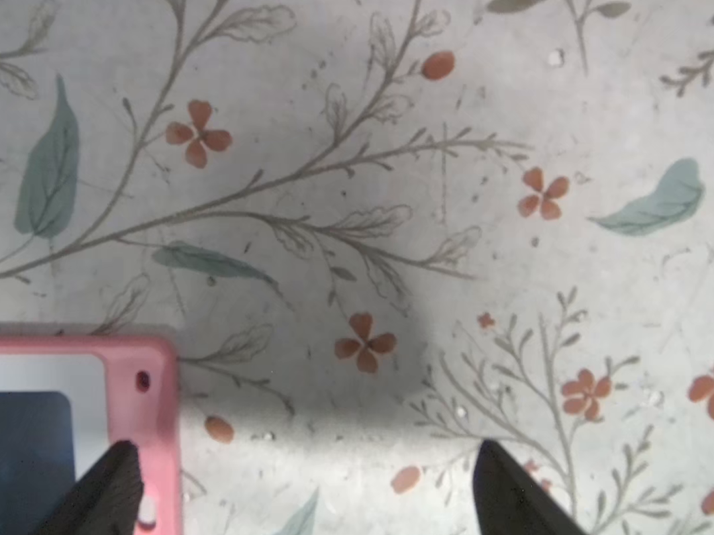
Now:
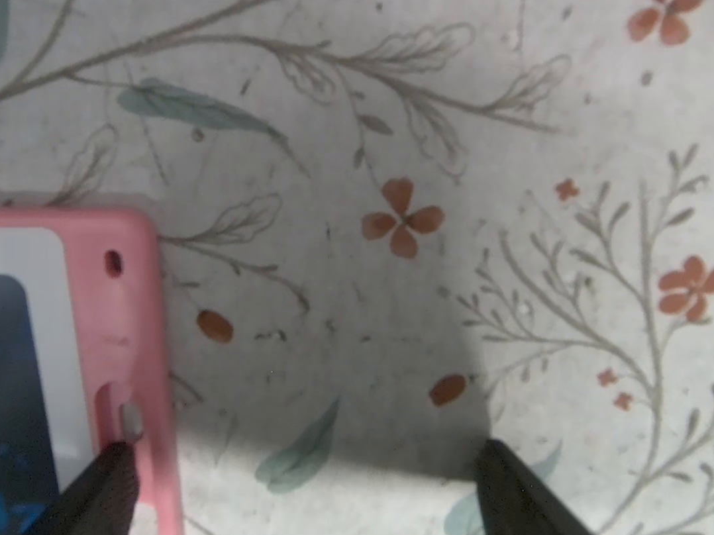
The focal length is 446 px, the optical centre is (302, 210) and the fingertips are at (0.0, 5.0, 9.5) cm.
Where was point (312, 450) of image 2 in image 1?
out of view
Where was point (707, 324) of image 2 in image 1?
[601, 421]
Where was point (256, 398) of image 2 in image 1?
[251, 490]
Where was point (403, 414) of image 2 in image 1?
[371, 501]
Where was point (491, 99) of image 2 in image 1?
[426, 256]
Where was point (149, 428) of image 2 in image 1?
[161, 518]
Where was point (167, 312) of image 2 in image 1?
[181, 418]
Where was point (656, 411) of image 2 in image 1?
[571, 494]
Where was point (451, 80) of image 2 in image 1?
[397, 243]
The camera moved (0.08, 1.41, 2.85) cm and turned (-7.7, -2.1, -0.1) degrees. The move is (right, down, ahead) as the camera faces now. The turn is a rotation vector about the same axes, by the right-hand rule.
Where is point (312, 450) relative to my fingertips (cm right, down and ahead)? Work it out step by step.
Same point in image 1: out of view, so can't triangulate
Depth by eye ≈ 9.4 cm
Right of the camera ≈ 0.2 cm
Down from the camera ≈ 4.7 cm
Offset = (right, down, depth) - fingertips = (0.2, 4.7, 9.4) - (0.0, 5.0, 9.5) = (0.2, -0.3, -0.1) cm
Would the fingertips close on that exact spot? yes
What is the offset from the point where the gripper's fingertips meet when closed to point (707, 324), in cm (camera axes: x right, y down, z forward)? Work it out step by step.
Same point in image 1: (601, 421)
Lens distortion: small
Corrected for the turn = (601, 421) rotated by (7.7, 2.1, 0.1) degrees = (608, 356)
Disparity in x = 608 - 707 = -99 px
Pixels from centre = 608 - 302 = 306 px
Depth = (focal length * move right - pixels from centre * move ahead) / disparity = (446 * 0.08 - 306 * 2.85) / (-99) = (35.68 - 872.1) / (-99) = -836.42 / (-99) = 8.4 cm
Right of the camera ≈ 7.7 cm
Down from the camera ≈ 2.0 cm
Offset = (right, down, depth) - fingertips = (7.7, 2.0, 8.4) - (0.0, 5.0, 9.5) = (7.7, -3.0, -1.1) cm
Would the fingertips close on that exact spot? no
